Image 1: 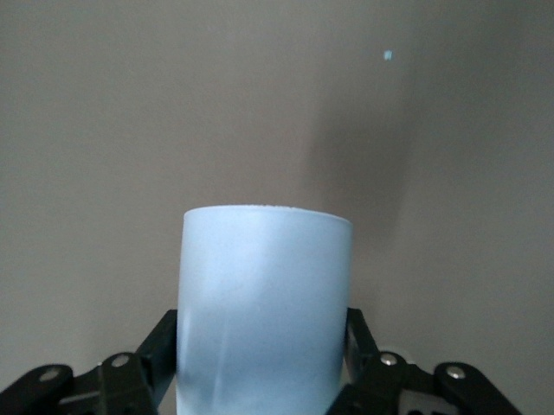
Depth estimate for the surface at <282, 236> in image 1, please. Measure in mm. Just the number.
111
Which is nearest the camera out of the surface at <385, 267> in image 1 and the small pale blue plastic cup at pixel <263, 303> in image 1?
small pale blue plastic cup at pixel <263, 303> in image 1
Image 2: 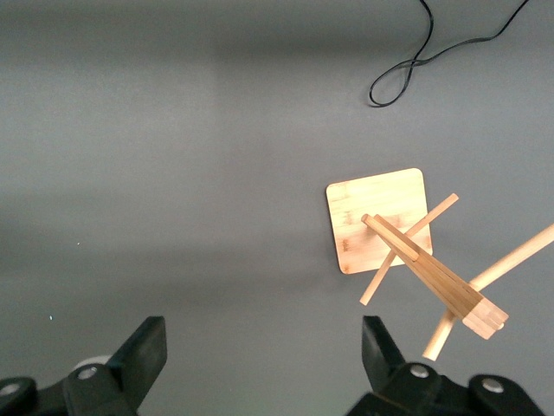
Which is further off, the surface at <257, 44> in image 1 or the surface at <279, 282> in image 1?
surface at <257, 44> in image 1
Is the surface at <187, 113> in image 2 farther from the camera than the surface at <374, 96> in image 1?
yes
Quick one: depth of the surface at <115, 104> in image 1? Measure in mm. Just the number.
318
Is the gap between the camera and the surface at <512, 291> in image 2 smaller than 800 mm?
yes
